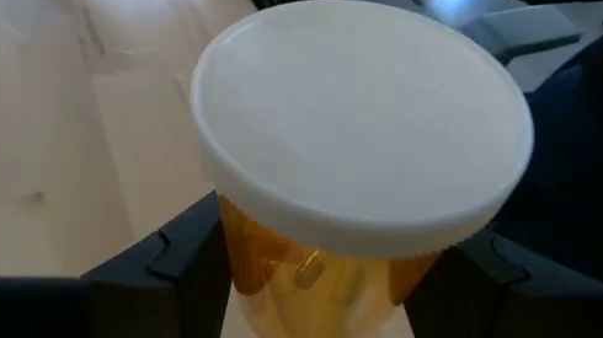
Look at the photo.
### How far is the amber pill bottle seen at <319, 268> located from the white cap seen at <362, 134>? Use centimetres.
Just about 2.2 centimetres.

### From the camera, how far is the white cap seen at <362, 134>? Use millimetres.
I'd estimate 60 millimetres.

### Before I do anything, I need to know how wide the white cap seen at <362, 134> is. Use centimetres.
5.0 centimetres, roughly.

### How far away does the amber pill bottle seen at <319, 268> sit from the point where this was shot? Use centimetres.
About 6.2 centimetres.

